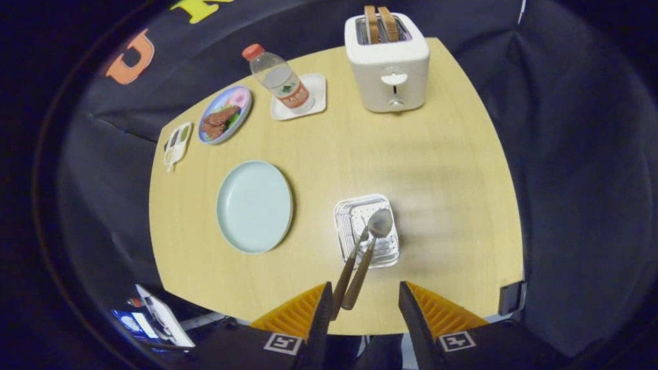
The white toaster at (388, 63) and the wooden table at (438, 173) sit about 221 mm from each other.
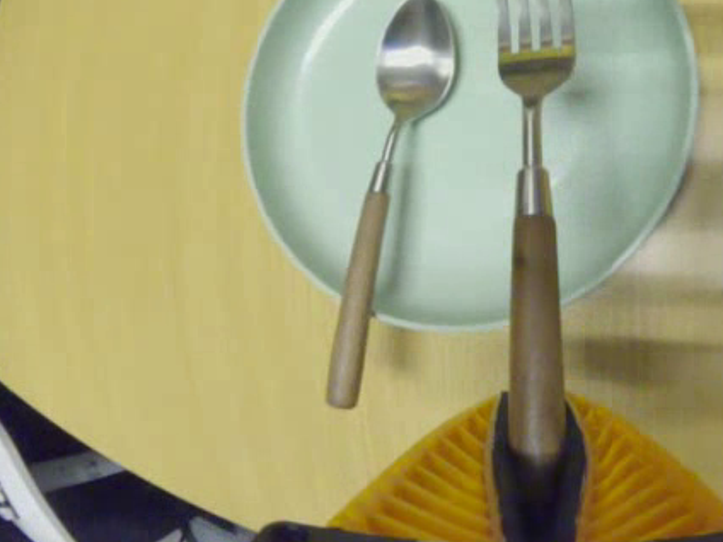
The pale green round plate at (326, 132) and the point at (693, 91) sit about 169 mm from each other.
